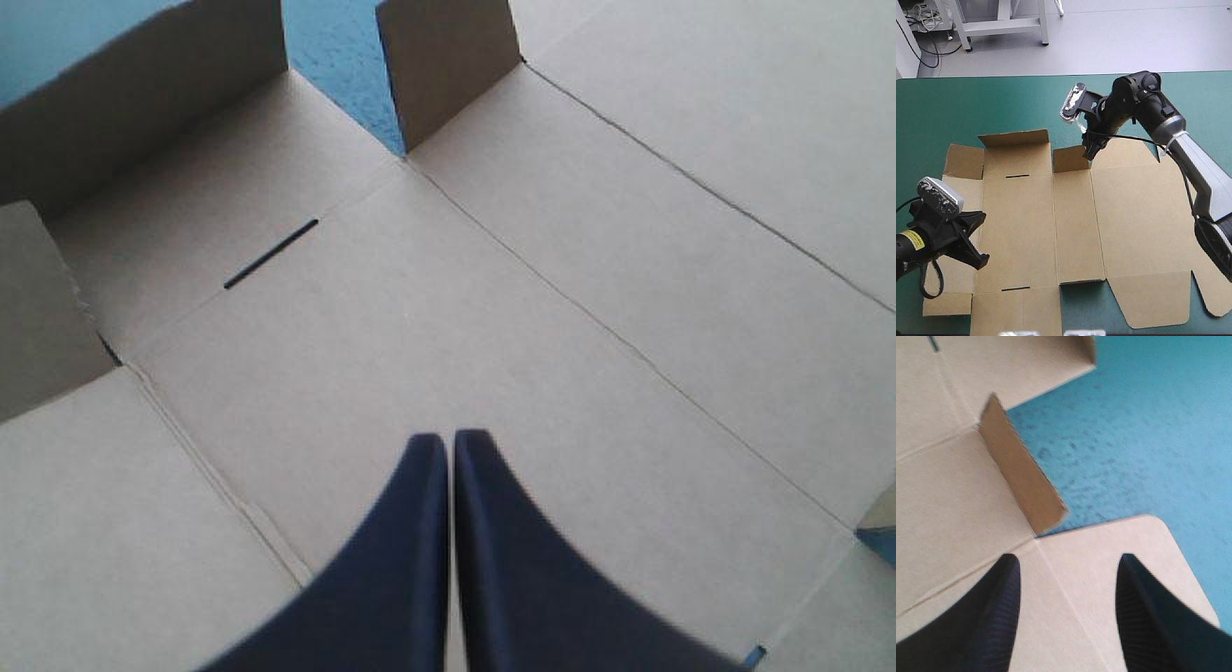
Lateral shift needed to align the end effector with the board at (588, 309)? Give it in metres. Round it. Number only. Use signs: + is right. 0.07
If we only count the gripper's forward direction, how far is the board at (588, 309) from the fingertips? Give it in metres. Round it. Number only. 0.22
